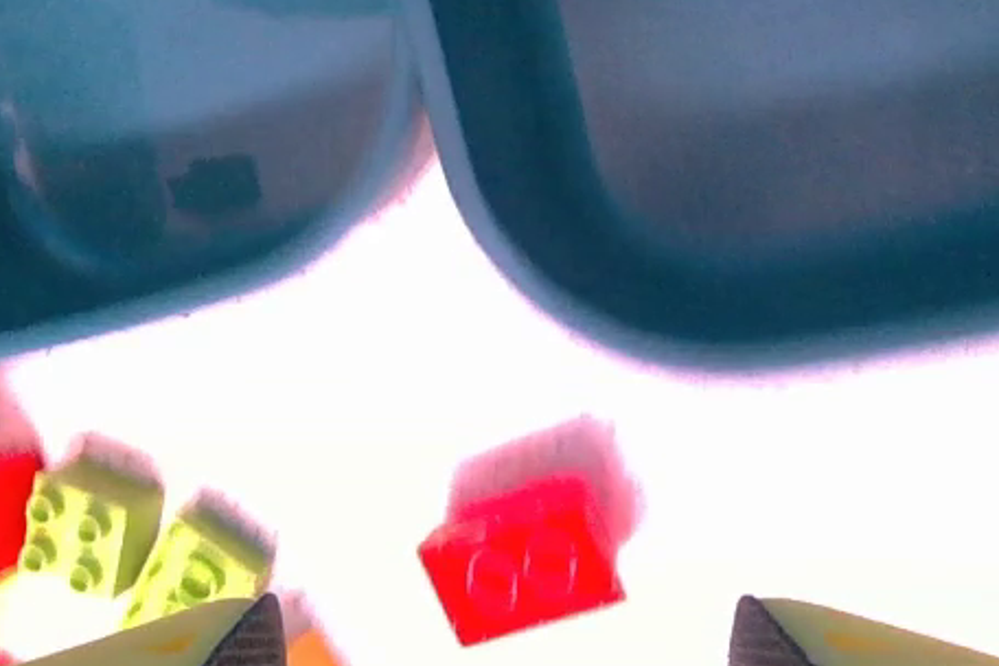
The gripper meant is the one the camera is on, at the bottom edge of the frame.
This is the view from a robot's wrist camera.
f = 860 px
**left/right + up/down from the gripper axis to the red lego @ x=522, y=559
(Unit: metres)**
0.005 m to the right, 0.071 m down.

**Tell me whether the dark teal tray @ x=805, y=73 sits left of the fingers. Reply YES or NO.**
NO.

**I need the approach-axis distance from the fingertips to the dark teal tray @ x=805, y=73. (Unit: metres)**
0.133 m.

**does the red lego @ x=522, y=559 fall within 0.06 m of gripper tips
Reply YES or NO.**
NO.

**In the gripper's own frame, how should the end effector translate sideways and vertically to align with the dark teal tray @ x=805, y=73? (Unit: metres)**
0.069 m to the right, 0.037 m up.

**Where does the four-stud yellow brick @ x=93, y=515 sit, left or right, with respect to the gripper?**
Left.

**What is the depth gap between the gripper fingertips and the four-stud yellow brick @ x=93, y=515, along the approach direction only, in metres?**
0.124 m.

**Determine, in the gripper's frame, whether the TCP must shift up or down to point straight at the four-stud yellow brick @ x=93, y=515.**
Down.

